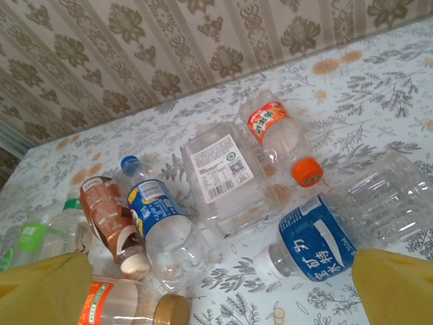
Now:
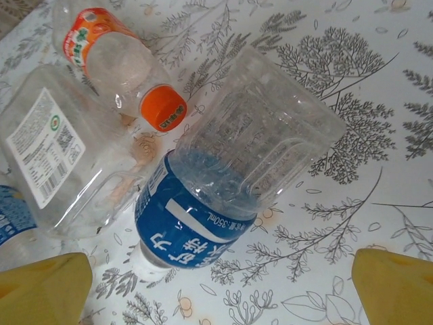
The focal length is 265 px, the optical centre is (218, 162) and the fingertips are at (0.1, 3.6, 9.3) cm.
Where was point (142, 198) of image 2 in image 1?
[292, 216]
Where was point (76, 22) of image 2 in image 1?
[265, 106]
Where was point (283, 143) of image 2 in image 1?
[408, 208]
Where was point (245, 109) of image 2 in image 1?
[389, 182]
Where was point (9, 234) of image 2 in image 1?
[172, 213]
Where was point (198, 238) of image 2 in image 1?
[328, 251]
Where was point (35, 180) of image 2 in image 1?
[205, 185]
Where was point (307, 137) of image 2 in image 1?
[424, 208]
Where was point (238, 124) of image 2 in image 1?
[381, 189]
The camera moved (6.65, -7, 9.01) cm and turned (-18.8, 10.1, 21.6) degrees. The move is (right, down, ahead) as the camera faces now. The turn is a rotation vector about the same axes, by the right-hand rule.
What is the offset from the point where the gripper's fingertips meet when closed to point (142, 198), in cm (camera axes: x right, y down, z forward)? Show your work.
Match in image 1: (292, 216)
Lens distortion: small
Corrected for the turn = (292, 216) rotated by (18.8, -10.1, -21.6) degrees = (242, 108)
Disparity in x = 242 - 142 = 100 px
Pixels from centre = 242 - 218 = 24 px
Depth = (focal length · move right - pixels from centre · move ahead) / disparity = (265 · 6.65 - 24 · 9.01) / 100 = (1762.25 - 216.24) / 100 = 1546.01 / 100 = 15.5 cm
Right of the camera = (x - centre x) · depth / focal length = (142 - 218) · 15.5 / 265 = -4.4 cm
Down from the camera = (y - centre y) · depth / focal length = (198 - 162) · 15.5 / 265 = 2.1 cm
Offset = (right, down, depth) - fingertips = (-4.4, 2.1, 15.5) - (0.1, 3.6, 9.3) = (-4.5, -1.5, 6.2) cm
Is that point where the fingertips would close? no
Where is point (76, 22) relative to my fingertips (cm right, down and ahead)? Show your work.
Match in image 1: (265, 106)
Lens distortion: small
Corrected for the turn = (265, 106) rotated by (18.8, -10.1, -21.6) degrees = (177, 1)
Disparity in x = 177 - 76 = 101 px
Pixels from centre = 177 - 218 = -41 px
Depth = (focal length · move right - pixels from centre · move ahead) / disparity = (265 · 6.65 - (-41) · 9.01) / 101 = (1762.25 - (-369.41)) / 101 = 2131.66 / 101 = 21.1 cm
Right of the camera ≈ -11.4 cm
Down from the camera ≈ -11.3 cm
Offset = (right, down, depth) - fingertips = (-11.4, -11.3, 21.1) - (0.1, 3.6, 9.3) = (-11.5, -14.9, 11.8) cm
Is that point where the fingertips would close? no
